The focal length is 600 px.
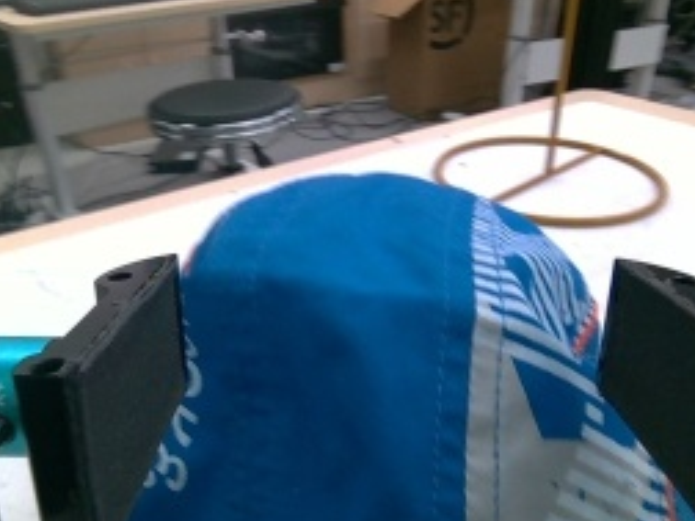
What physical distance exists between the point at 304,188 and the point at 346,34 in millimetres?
2816

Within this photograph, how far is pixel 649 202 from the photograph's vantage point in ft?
1.304

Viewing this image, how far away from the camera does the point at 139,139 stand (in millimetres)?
2494

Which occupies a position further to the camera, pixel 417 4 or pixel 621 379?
pixel 417 4

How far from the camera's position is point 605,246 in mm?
347

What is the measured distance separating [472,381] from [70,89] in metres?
1.810

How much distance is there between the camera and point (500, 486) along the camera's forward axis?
0.315 feet

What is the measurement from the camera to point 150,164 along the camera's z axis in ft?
7.189

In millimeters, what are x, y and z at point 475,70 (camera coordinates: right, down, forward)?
(552, -822, 2605)

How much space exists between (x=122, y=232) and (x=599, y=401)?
0.339m

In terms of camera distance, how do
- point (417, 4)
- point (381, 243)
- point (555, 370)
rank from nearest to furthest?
point (555, 370)
point (381, 243)
point (417, 4)

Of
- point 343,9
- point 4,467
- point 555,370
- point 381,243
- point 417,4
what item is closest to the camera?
point 555,370

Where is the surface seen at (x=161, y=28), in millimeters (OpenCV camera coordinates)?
(-704, -875, 2249)

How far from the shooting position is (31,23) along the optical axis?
115.5 cm

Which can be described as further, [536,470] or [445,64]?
[445,64]

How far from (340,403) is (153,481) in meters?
0.047

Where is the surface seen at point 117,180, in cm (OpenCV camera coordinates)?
(-82.5, -28.6, 212.5)

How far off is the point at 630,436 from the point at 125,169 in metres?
2.314

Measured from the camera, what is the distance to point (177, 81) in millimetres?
1856

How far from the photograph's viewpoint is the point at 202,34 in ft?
7.572

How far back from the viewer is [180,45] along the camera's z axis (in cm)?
229.2

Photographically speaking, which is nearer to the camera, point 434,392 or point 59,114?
point 434,392
